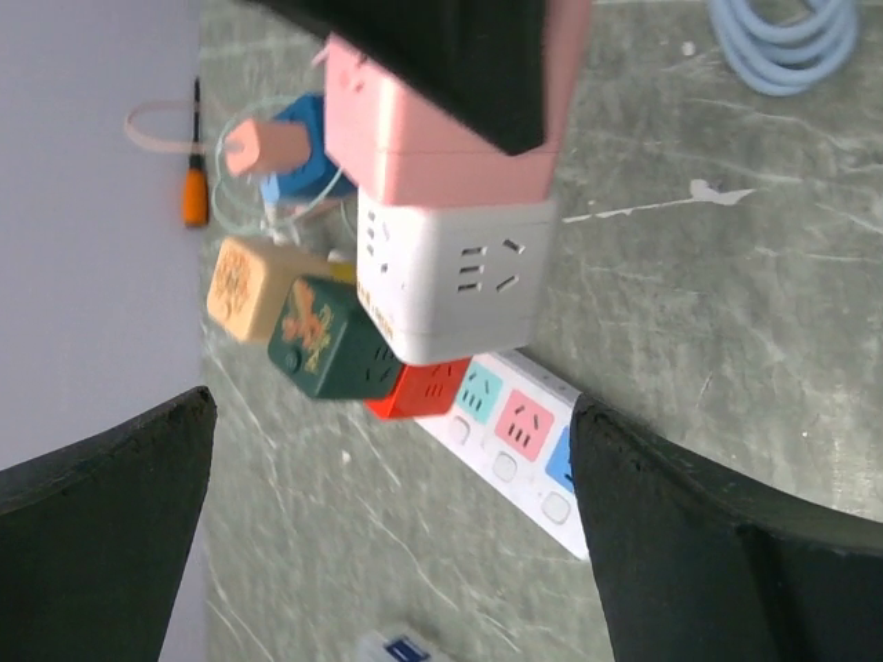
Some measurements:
Q1. Would a camera move just long enough to touch the pink adapter at (415, 159) be too short to touch the white power strip at (501, 428)?
1) yes
2) no
A1. 1

Q2. Relative to the white power strip at (501, 428), does the pink adapter at (415, 159) belong to the foreground or the background of the shot?
1) the background
2) the foreground
A2. 2

Q3. Which has less clearance from the photo's bottom edge, the white power strip at (501, 428) or the pink adapter at (415, 159)?
1) the white power strip
2) the pink adapter
A3. 1

